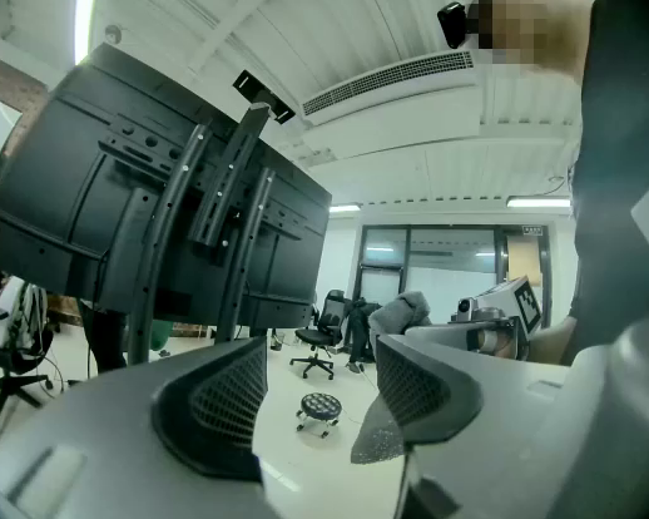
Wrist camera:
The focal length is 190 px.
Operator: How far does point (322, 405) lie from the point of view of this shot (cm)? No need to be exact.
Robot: 136 cm
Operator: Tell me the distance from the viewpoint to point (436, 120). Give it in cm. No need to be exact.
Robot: 118 cm
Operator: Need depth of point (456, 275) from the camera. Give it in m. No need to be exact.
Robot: 2.98 m
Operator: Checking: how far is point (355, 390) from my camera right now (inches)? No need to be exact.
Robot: 82 in
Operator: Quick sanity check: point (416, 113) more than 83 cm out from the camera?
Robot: yes
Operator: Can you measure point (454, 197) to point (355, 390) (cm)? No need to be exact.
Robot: 325 cm
